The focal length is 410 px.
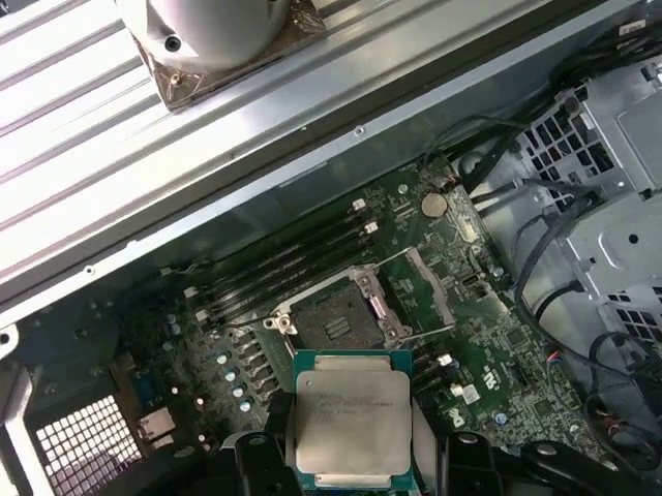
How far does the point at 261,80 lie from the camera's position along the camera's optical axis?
1.203 ft

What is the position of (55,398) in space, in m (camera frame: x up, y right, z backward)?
(-0.083, -0.155, -0.231)

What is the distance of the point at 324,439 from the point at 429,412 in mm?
42

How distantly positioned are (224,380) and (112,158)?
0.223 metres

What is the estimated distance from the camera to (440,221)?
331mm

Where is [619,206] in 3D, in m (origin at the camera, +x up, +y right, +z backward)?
(0.028, 0.177, -0.247)

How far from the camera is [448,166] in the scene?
33.4 cm

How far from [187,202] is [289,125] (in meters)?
0.202

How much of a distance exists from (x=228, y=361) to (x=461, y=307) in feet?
0.626

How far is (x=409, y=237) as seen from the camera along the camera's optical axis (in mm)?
331

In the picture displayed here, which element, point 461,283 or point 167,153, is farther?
point 167,153

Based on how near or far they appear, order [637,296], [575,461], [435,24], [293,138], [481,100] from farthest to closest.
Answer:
[435,24] → [637,296] → [481,100] → [293,138] → [575,461]

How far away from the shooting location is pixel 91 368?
0.258 metres

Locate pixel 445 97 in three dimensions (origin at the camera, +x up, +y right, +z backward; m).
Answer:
(0.071, 0.053, -0.186)

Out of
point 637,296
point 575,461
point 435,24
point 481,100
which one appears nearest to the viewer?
point 575,461

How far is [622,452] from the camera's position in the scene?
315 millimetres

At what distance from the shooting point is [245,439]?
0.113m

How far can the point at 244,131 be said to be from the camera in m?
0.364

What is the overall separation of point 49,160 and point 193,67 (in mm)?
159

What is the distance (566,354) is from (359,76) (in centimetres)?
28.5

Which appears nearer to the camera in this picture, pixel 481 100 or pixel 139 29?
pixel 481 100

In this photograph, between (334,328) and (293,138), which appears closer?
(293,138)

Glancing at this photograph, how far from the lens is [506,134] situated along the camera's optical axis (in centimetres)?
33.9
